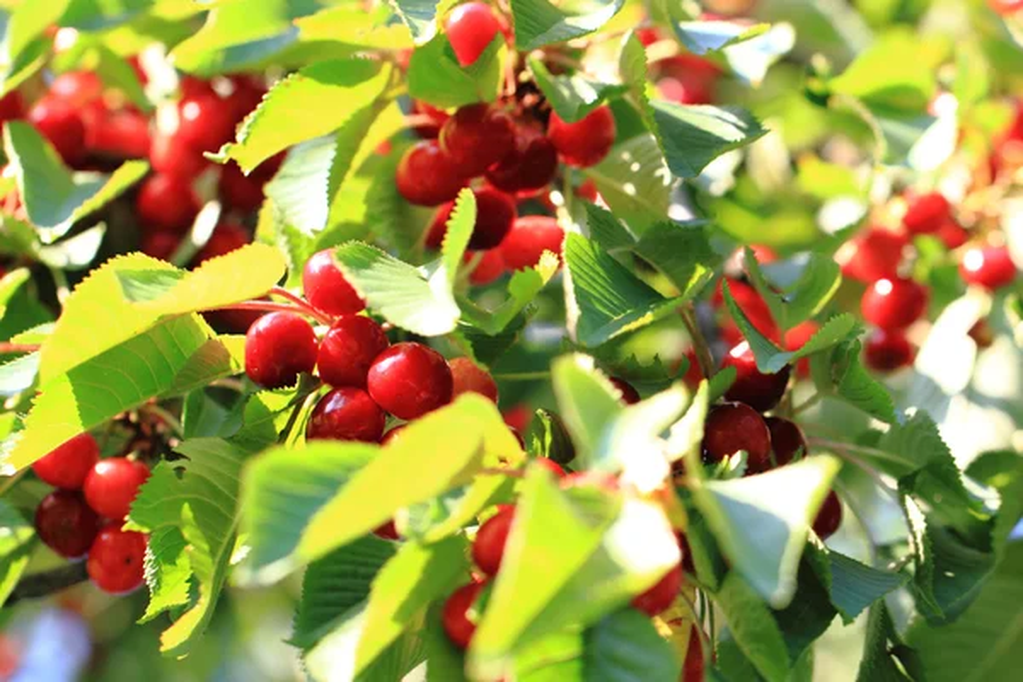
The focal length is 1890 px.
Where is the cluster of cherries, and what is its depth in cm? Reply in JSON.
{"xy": [92, 512], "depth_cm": 51.1}
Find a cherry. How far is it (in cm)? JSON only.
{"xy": [485, 224], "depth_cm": 49.6}
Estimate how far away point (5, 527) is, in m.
0.502
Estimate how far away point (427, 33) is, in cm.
45.7
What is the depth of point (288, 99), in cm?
48.1
